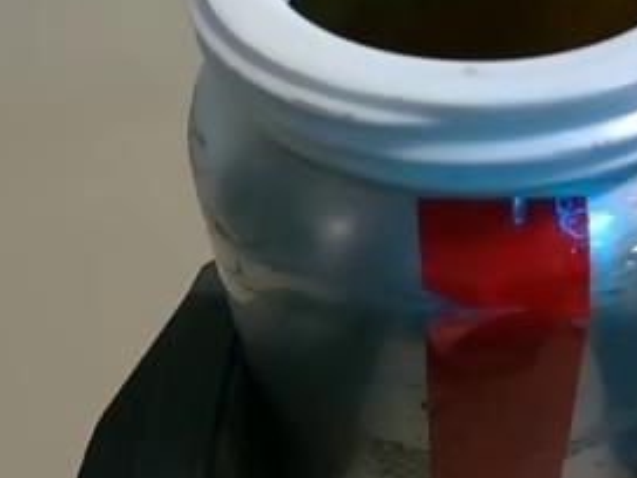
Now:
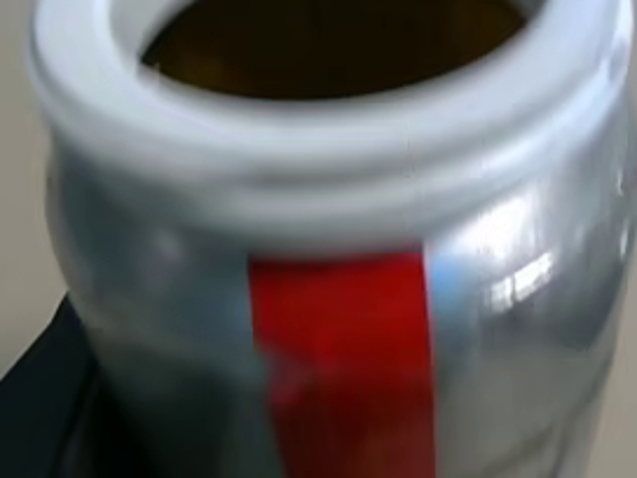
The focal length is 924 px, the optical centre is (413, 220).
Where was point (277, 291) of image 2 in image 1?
moved
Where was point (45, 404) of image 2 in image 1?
on the gripper
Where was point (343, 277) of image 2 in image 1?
moved
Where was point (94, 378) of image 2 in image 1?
on the gripper
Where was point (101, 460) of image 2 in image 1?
on the gripper
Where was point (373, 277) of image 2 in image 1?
moved
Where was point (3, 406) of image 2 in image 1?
on the gripper
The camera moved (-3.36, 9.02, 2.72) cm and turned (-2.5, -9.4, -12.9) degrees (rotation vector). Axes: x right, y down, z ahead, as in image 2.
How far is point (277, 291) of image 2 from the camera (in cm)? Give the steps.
Match in image 1: it moved, so can't triangulate
Depth ≈ 7.3 cm
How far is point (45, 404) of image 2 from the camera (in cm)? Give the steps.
Match in image 1: it moves with the camera, so can't triangulate
Depth ≈ 8.5 cm
